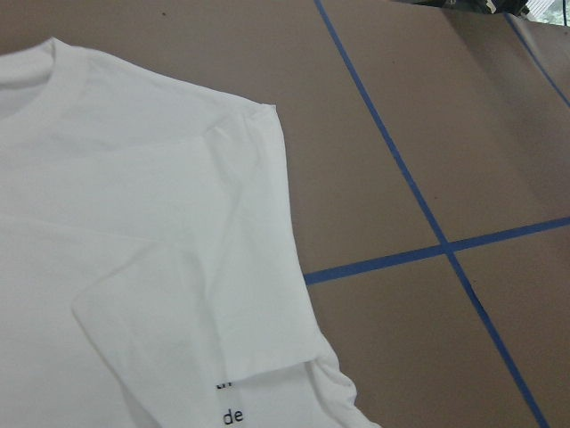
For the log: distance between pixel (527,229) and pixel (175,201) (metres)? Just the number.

0.387

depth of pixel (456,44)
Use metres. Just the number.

0.637

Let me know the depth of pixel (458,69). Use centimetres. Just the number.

60.1

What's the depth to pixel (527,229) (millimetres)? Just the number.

468

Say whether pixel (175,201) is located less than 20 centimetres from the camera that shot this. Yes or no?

no

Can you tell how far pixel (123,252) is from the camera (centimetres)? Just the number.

30.5

